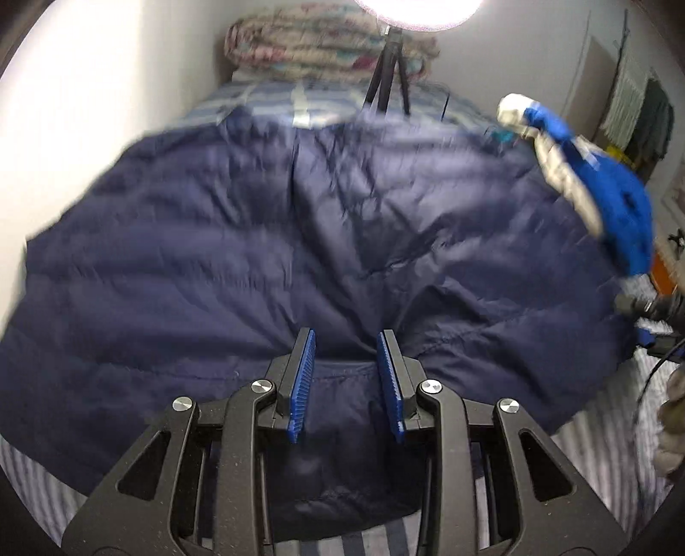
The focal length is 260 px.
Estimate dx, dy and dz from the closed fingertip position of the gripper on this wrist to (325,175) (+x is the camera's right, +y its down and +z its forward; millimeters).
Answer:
(-13, -110, 63)

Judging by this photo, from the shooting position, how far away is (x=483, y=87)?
107.7 cm

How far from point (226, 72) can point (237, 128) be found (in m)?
0.798

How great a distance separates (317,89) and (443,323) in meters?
0.688

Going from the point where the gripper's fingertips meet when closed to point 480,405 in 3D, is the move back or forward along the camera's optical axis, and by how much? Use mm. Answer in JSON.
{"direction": "back", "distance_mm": 61}

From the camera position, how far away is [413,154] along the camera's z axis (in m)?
0.224

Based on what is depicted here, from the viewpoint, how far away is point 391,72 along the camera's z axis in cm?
34.6

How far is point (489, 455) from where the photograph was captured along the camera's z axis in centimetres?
5.7

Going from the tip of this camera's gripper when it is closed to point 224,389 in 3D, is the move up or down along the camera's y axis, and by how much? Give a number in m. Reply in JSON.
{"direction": "down", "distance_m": 0.021}

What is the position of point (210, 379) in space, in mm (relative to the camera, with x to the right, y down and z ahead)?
(-65, 52, 110)

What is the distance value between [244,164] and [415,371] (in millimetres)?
201

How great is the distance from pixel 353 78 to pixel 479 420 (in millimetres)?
953

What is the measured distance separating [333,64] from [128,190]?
2.640ft

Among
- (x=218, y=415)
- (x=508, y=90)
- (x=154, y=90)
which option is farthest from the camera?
(x=508, y=90)

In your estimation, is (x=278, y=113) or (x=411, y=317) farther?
(x=278, y=113)

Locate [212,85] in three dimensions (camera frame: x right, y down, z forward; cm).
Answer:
(-41.5, -59.9, 59.9)

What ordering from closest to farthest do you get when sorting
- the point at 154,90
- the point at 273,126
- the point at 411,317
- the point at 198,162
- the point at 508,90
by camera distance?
1. the point at 411,317
2. the point at 198,162
3. the point at 273,126
4. the point at 154,90
5. the point at 508,90

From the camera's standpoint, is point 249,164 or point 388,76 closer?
point 249,164

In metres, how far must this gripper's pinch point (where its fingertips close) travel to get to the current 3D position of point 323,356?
0.013

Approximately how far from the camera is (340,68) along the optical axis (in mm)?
671

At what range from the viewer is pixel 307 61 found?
0.632m

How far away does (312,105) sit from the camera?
0.444m

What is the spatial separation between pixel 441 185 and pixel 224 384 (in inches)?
8.08

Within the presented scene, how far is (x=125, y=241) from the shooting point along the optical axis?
0.412ft

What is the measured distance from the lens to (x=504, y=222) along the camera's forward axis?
177 mm

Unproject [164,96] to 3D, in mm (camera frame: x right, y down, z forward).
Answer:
(-384, -383, 369)

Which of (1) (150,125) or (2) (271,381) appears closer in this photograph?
(2) (271,381)
